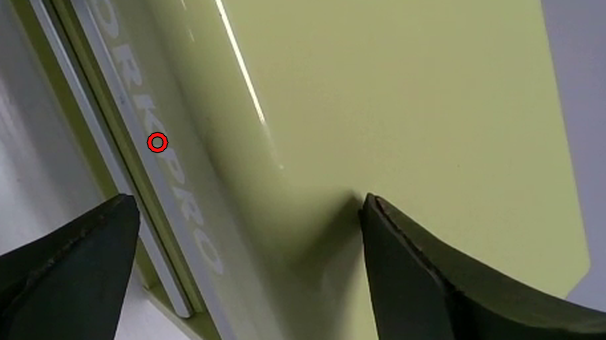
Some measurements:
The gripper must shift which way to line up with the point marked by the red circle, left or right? Left, no doubt.
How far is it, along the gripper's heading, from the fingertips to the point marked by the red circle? Approx. 25 mm.
